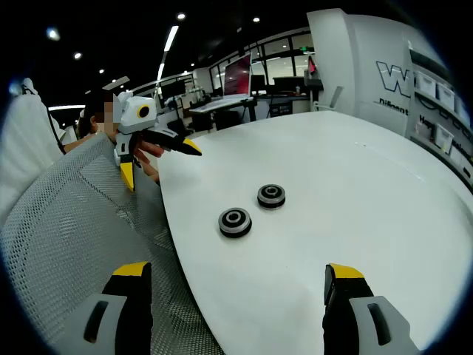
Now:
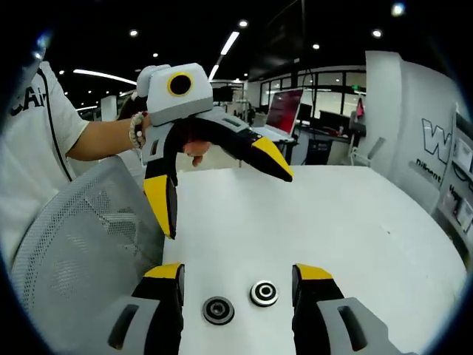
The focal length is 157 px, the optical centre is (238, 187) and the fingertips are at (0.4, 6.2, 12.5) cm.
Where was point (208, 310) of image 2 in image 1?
[224, 221]
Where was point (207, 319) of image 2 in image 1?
[225, 232]
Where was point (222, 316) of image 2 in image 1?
[240, 222]
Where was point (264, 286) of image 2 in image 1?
[269, 188]
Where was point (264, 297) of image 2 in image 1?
[271, 195]
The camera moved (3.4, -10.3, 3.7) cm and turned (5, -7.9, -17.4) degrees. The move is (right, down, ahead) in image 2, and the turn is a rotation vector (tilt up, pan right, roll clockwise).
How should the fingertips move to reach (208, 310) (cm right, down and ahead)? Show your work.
In image 1: (224, 221)
Lens distortion: too large to triangulate
Estimated depth ≈ 15.6 cm
Right of the camera ≈ -4.0 cm
Down from the camera ≈ 16.2 cm
From the fingertips = (right, down, depth) − fingertips = (-4.0, 16.2, 15.6) − (0.4, 6.2, 12.5) = (-4.4, 10.0, 3.1) cm
Would closing now pinch that exact spot? no
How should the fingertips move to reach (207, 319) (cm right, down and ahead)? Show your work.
In image 1: (225, 232)
Lens distortion: too large to triangulate
Estimated depth ≈ 15.1 cm
Right of the camera ≈ -4.2 cm
Down from the camera ≈ 17.5 cm
From the fingertips = (right, down, depth) − fingertips = (-4.2, 17.5, 15.1) − (0.4, 6.2, 12.5) = (-4.6, 11.3, 2.6) cm
Would closing now pinch that exact spot? no
